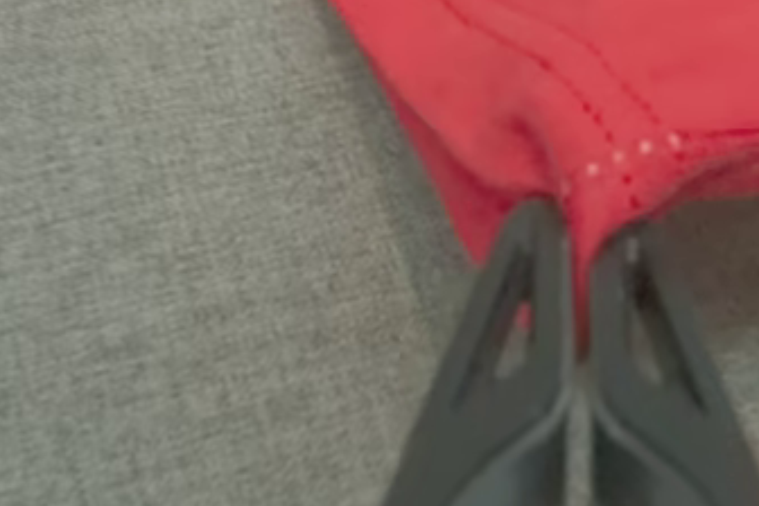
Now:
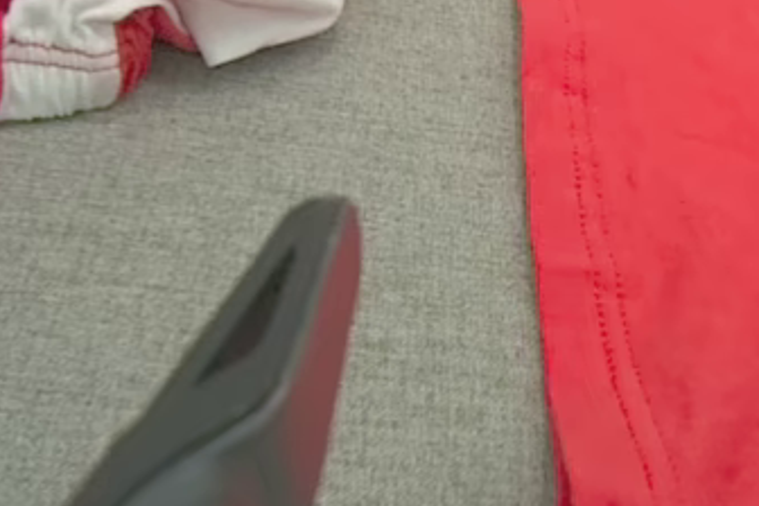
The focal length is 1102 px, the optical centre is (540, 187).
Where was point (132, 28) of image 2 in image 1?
out of view
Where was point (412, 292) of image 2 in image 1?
[152, 245]
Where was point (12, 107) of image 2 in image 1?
out of view
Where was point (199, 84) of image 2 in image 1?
out of view
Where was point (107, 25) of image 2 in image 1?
out of view
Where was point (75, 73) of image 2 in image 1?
out of view
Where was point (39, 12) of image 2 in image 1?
out of view
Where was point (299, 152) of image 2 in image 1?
out of view
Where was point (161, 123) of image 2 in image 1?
out of view
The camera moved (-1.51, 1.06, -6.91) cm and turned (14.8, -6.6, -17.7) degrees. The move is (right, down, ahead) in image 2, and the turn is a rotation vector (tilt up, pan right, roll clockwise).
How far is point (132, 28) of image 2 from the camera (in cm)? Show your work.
Same point in image 1: out of view, so can't triangulate
Estimated depth ≈ 22.0 cm
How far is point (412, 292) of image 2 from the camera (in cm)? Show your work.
Same point in image 1: (152, 245)
Lens distortion: small
Corrected for the turn = (152, 245) rotated by (-14.8, 6.6, 17.7) degrees = (235, 425)
Shift in x = 235 - 412 = -177 px
Pixels from centre = 235 - 540 = -305 px
Depth = (focal length × move right - pixels from centre × move ahead) / shift = (1102 × (-1.51) - (-305) × (-6.91)) / (-177) = (-1664.02 - 2107.55) / (-177) = -3771.57 / (-177) = 21.3 cm
